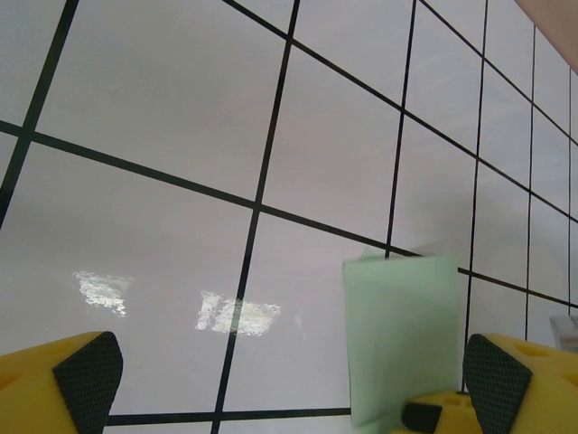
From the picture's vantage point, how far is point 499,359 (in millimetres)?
79

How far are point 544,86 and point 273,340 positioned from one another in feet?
1.391

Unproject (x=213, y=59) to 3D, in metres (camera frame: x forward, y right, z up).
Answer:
(0.176, -0.036, 0.079)

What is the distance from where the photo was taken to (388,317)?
0.753 feet

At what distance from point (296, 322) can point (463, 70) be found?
0.262m

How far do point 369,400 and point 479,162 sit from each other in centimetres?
21.8

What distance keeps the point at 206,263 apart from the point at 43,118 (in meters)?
0.086

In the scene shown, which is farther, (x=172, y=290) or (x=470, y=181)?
(x=470, y=181)

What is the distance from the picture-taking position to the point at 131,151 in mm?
151

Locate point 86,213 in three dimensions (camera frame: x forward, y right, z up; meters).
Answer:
(0.140, -0.079, 0.002)

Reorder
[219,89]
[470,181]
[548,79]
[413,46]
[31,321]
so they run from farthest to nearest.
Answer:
[548,79] > [470,181] > [413,46] > [219,89] > [31,321]

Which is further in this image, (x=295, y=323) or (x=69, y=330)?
(x=295, y=323)

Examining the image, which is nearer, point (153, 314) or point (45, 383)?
point (45, 383)

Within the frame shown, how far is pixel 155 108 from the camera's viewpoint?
158 mm

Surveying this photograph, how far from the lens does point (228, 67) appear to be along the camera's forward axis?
18.0 cm

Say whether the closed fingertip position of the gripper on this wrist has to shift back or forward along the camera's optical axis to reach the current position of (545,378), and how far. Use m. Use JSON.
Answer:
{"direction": "back", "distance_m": 0.027}

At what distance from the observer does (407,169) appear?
25.2 cm

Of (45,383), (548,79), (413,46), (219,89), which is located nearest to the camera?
(45,383)

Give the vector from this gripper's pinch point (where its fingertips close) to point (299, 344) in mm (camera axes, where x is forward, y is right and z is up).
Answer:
(96, 5, -33)

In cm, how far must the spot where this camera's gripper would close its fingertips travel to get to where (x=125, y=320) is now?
8.4

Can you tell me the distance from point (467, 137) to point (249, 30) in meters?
0.207

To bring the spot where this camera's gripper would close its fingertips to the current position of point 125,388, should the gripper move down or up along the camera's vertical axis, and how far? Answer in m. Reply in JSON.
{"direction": "down", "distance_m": 0.034}

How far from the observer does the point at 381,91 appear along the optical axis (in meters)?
0.244

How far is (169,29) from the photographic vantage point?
16.4cm

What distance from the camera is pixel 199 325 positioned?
16.1 cm

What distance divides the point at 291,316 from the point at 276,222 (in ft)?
0.163

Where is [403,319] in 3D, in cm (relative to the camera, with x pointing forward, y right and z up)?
(23.6, 7.7, -6.7)
